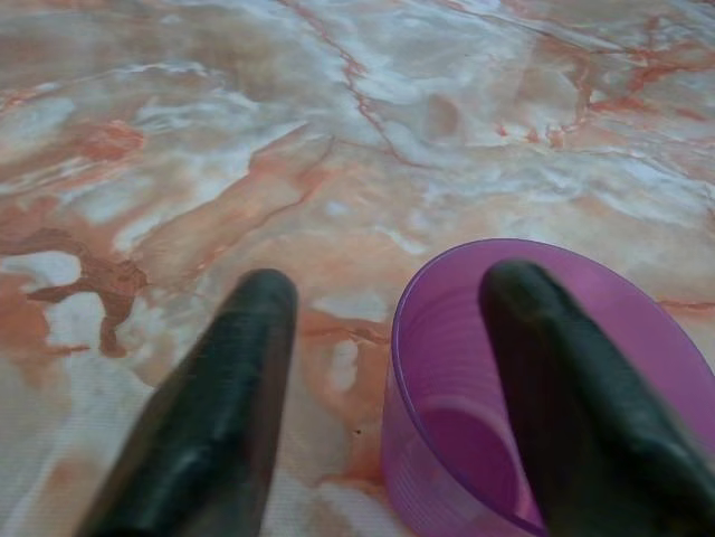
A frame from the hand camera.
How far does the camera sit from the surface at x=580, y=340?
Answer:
About 70 mm
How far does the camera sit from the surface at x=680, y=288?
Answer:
About 237 mm
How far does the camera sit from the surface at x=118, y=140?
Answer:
About 271 mm
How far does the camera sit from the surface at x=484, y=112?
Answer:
About 345 mm
